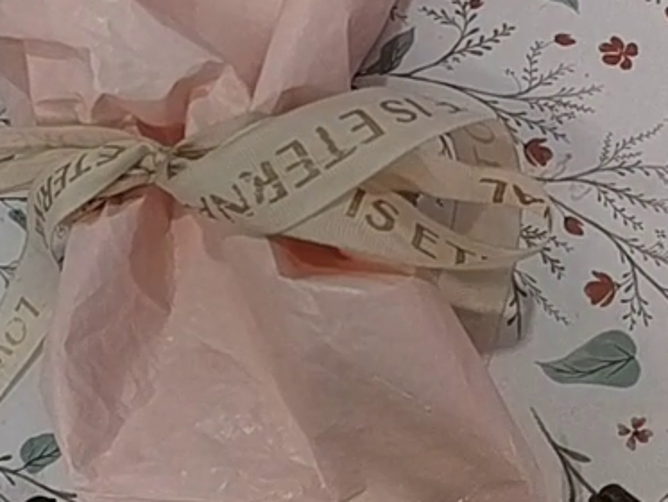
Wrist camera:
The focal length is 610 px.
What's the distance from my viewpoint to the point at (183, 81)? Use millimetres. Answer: 168 mm
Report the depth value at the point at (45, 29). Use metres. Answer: 0.167 m
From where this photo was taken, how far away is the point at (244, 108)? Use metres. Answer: 0.173 m
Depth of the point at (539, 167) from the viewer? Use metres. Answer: 0.213 m
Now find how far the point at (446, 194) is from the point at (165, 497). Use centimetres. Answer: 11.1 cm
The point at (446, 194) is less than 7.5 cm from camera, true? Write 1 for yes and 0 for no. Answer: 0
